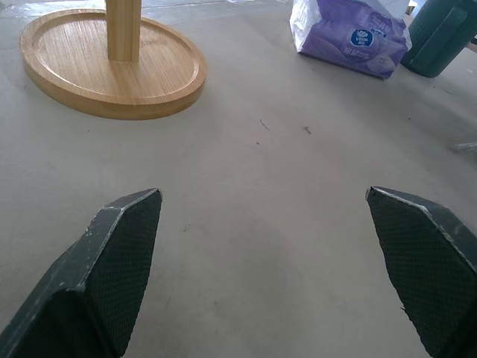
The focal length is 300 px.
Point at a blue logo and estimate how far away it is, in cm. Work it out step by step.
Location: (361, 37)
Opposite edges: (351, 38), (373, 38)
Size in pixels = 373 - 351 = 22 px
True size ≈ 2.4 cm
Depth = focal length · true size / size in pixels = 300 · 2.4 / 22 = 32.7 cm
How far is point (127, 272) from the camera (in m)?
0.073
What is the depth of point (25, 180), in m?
0.134
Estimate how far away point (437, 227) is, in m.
0.066
